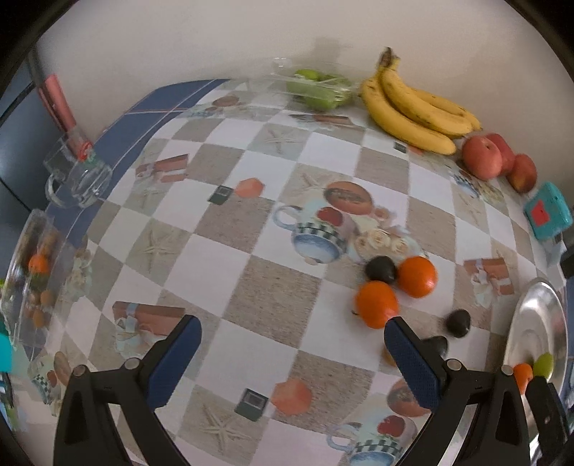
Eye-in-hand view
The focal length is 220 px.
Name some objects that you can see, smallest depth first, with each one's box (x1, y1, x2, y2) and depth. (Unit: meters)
1. dark round fruit: [422, 336, 448, 359]; 0.135 m
2. orange fruit: [355, 281, 398, 329]; 0.142 m
3. dark round fruit: [446, 309, 471, 338]; 0.145 m
4. orange fruit: [396, 256, 438, 298]; 0.150 m
5. dark round fruit: [365, 256, 397, 285]; 0.164 m
6. yellow banana: [379, 57, 472, 138]; 0.219 m
7. yellow banana: [411, 88, 481, 131]; 0.222 m
8. clear plastic container: [247, 58, 368, 111]; 0.242 m
9. yellow banana: [361, 75, 456, 155]; 0.245 m
10. green fruit: [320, 75, 352, 87]; 0.265 m
11. green fruit: [304, 97, 339, 111]; 0.276 m
12. green fruit: [295, 69, 322, 81]; 0.299 m

